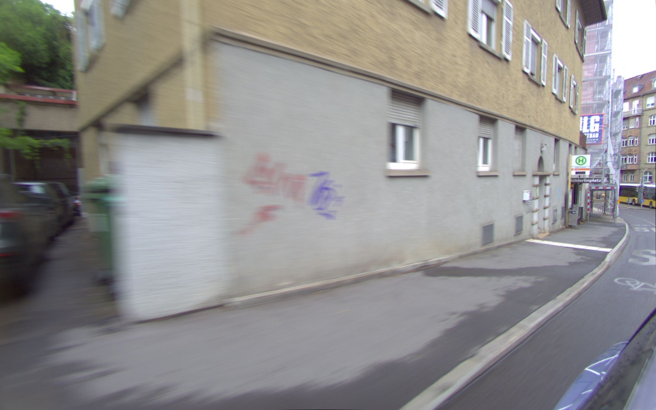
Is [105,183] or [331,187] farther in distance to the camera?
[331,187]

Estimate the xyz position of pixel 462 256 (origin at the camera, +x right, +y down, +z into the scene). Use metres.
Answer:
(3.20, 1.22, 7.80)

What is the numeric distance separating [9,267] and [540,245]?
11787mm

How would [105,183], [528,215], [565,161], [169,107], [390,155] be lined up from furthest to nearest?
[565,161] > [528,215] > [390,155] > [169,107] > [105,183]

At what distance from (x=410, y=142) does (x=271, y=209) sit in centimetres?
392

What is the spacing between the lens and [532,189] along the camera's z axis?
37.0ft

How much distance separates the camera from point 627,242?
1197 cm

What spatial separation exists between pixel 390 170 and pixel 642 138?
282 feet

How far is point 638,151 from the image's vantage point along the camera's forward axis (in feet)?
217

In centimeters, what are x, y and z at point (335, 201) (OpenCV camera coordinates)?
(17, 1, 504)

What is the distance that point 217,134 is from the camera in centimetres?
384

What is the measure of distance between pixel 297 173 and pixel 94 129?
25.9ft

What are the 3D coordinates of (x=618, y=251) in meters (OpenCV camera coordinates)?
(8.29, 1.36, 9.54)

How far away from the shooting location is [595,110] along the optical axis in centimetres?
2986

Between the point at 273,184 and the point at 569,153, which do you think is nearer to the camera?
the point at 273,184

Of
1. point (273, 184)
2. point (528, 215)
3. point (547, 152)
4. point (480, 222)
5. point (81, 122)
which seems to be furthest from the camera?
point (547, 152)

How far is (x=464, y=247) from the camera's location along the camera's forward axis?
8.04 meters

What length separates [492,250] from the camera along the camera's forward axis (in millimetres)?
8920

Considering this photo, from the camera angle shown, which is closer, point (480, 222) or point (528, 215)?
point (480, 222)

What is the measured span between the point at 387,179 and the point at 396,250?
1252 millimetres

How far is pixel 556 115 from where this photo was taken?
13821 mm

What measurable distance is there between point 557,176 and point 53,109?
2478 cm

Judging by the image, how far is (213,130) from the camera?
12.3ft
